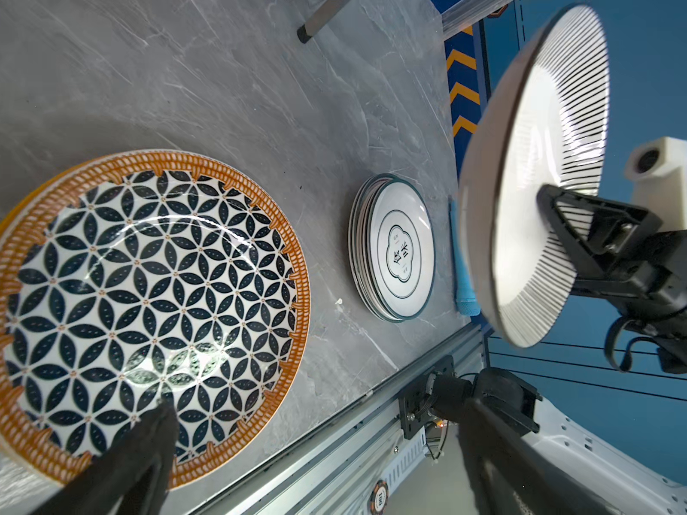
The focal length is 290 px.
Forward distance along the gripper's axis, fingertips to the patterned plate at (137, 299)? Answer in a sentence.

The patterned plate at (137, 299) lies ahead of the gripper tips, along the gripper axis, by 10.6 cm.

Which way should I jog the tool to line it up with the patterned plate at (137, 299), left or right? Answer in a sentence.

Relative to the end effector, the patterned plate at (137, 299) falls on the left.

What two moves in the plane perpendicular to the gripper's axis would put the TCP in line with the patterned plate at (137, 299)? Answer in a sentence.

To center the patterned plate at (137, 299) on the tool axis, the gripper moves 12.5 cm left and 2.9 cm down.

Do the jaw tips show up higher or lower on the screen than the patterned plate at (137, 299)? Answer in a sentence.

The jaw tips are lower in the image.

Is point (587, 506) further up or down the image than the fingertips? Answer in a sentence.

In the image, point (587, 506) appears further down.

